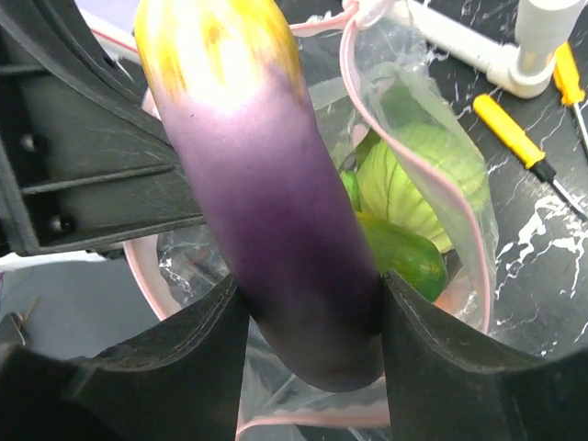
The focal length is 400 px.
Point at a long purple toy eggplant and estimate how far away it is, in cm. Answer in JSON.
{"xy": [219, 54], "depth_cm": 7.4}
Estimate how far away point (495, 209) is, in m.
0.376
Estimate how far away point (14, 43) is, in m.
0.127
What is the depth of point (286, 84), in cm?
8.2
